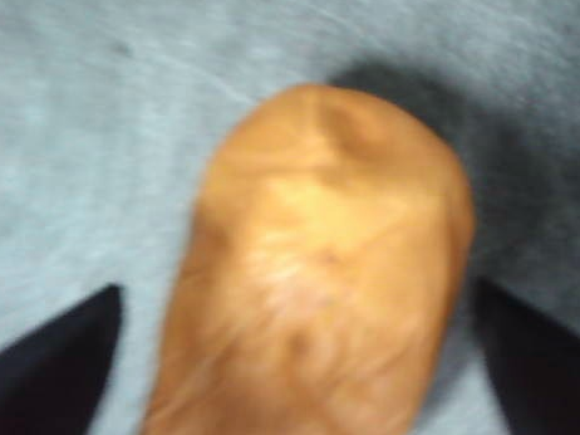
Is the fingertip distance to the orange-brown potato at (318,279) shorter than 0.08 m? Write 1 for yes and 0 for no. 1
